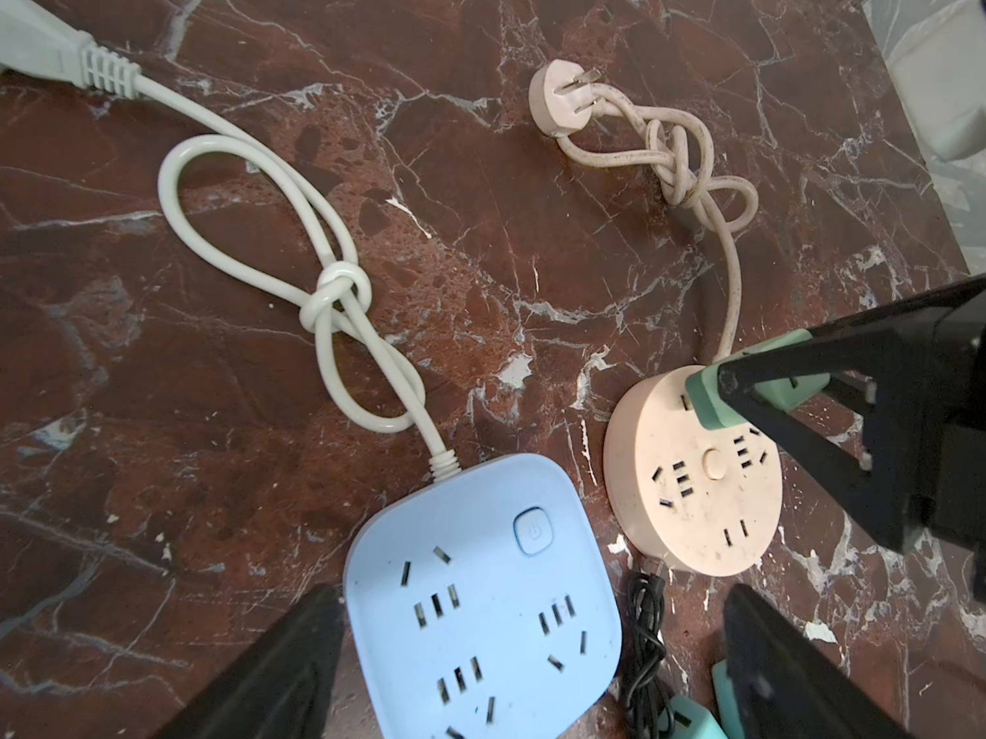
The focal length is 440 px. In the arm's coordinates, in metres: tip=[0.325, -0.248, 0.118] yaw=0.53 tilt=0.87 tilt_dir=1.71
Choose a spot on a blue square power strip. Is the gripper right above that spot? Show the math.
Blue square power strip: pixel (486, 615)
Spot straight below the gripper: (443, 574)
Error right in the picture ~ 0.017 m
Error up in the picture ~ -0.014 m
Picture right, in the arm's axes = (cos(yaw), sin(yaw)) = (cos(0.53), sin(0.53)) = (0.863, 0.506)
Picture up, in the arm's axes = (-sin(yaw), cos(yaw)) = (-0.506, 0.863)
Move = error right * picture right + error up * picture up = 0.017 * (0.863, 0.506) + (-0.014) * (-0.506, 0.863) = (0.022, -0.003) m
Goal = tip + move = (0.325, -0.248) + (0.022, -0.003) = (0.347, -0.251) m
Distance to move = sqrt(0.022**2 + (-0.003)**2) = 0.022 m
Lined up (within 0.02 m)? 0.022 >= 0.02, so no
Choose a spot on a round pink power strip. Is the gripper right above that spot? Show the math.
Round pink power strip: pixel (696, 486)
Spot straight below the gripper: (443, 574)
Error right in the picture ~ 0.128 m
Error up in the picture ~ 0.032 m
Picture right, in the arm's axes = (cos(yaw), sin(yaw)) = (cos(0.53), sin(0.53)) = (0.863, 0.506)
Picture up, in the arm's axes = (-sin(yaw), cos(yaw)) = (-0.506, 0.863)
Move = error right * picture right + error up * picture up = 0.128 * (0.863, 0.506) + 0.032 * (-0.506, 0.863) = (0.094, 0.092) m
Goal = tip + move = (0.325, -0.248) + (0.094, 0.092) = (0.419, -0.156) m
Distance to move = sqrt(0.094**2 + 0.092**2) = 0.132 m
Lined up (within 0.02 m)? 0.132 >= 0.02, so no
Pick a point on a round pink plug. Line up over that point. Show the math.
Round pink plug: pixel (561, 101)
Spot straight below the gripper: (443, 574)
Error right in the picture ~ 0.052 m
Error up in the picture ~ 0.228 m
Picture right, in the arm's axes = (cos(yaw), sin(yaw)) = (cos(0.53), sin(0.53)) = (0.863, 0.506)
Picture up, in the arm's axes = (-sin(yaw), cos(yaw)) = (-0.506, 0.863)
Move = error right * picture right + error up * picture up = 0.052 * (0.863, 0.506) + 0.228 * (-0.506, 0.863) = (-0.070, 0.223) m
Goal = tip + move = (0.325, -0.248) + (-0.070, 0.223) = (0.255, -0.025) m
Distance to move = sqrt((-0.070)**2 + 0.223**2) = 0.234 m
Lined up already (within 0.02 m)? 0.234 >= 0.02, so no
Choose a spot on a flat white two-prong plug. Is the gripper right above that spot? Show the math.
Flat white two-prong plug: pixel (14, 40)
Spot straight below the gripper: (443, 574)
Error right in the picture ~ -0.163 m
Error up in the picture ~ 0.171 m
Picture right, in the arm's axes = (cos(yaw), sin(yaw)) = (cos(0.53), sin(0.53)) = (0.863, 0.506)
Picture up, in the arm's axes = (-sin(yaw), cos(yaw)) = (-0.506, 0.863)
Move = error right * picture right + error up * picture up = -0.163 * (0.863, 0.506) + 0.171 * (-0.506, 0.863) = (-0.227, 0.065) m
Goal = tip + move = (0.325, -0.248) + (-0.227, 0.065) = (0.098, -0.183) m
Distance to move = sqrt((-0.227)**2 + 0.065**2) = 0.236 m
Lined up (within 0.02 m)? 0.236 >= 0.02, so no
